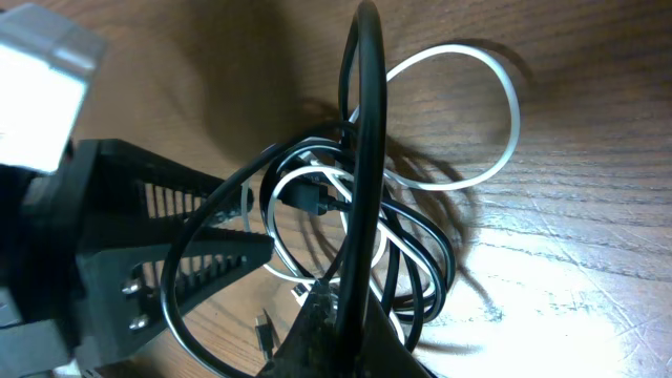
Input: Which has the larger depth value, pixel x=482, y=130 or pixel x=306, y=120?
Output: Pixel x=306, y=120
Input: Which has the larger depth value, pixel x=416, y=100 or pixel x=377, y=44?
Output: Pixel x=416, y=100
Input: Camera distance of pixel x=428, y=81? [mm]
Output: 152 millimeters
